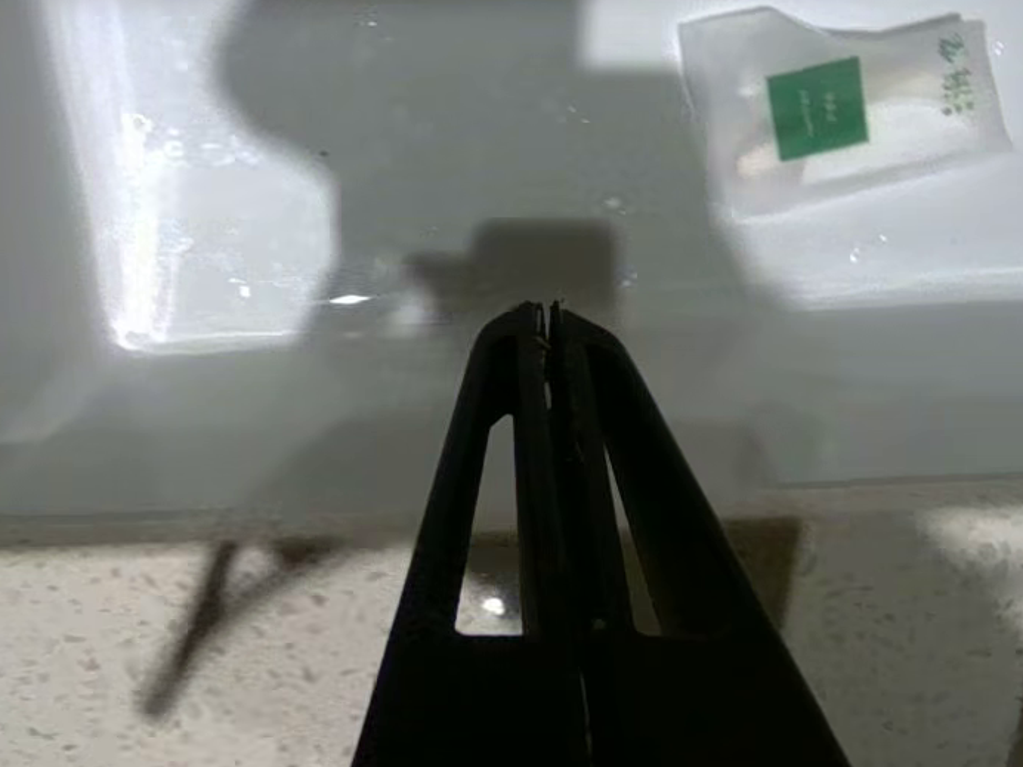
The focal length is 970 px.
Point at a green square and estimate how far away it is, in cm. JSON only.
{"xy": [816, 95], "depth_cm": 31.4}
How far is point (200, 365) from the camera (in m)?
0.329
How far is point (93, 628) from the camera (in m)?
0.240
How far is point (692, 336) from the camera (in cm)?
32.8
